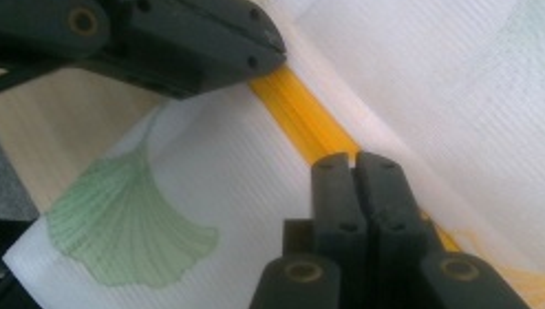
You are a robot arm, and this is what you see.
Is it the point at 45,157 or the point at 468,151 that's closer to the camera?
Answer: the point at 468,151
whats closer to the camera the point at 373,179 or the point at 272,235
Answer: the point at 373,179
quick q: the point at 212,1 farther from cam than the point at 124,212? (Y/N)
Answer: N
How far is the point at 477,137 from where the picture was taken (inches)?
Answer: approximately 4.3 inches
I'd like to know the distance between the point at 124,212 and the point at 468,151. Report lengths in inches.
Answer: approximately 3.3 inches
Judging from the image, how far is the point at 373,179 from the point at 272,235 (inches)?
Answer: approximately 1.6 inches
